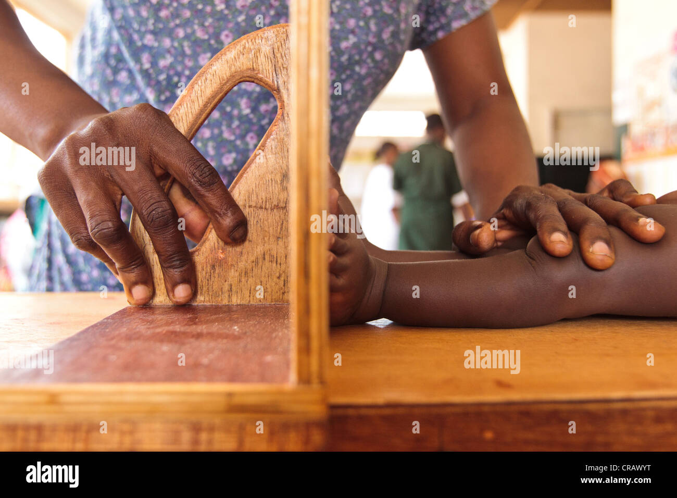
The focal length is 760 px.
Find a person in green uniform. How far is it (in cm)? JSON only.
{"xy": [426, 191], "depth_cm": 454.5}
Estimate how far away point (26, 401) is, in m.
0.69
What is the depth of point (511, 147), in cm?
154.2
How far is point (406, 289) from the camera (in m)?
0.99
